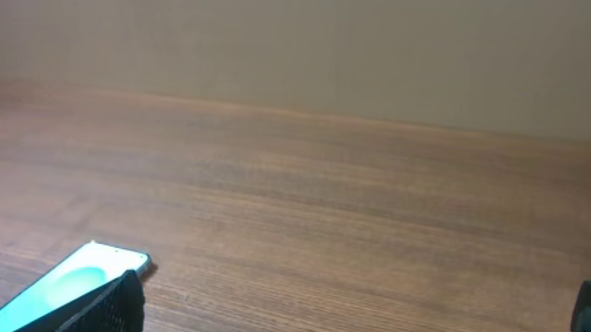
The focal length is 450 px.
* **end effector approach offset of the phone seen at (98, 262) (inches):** 8.3
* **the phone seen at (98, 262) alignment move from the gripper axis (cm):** 21.2 left and 17.0 down
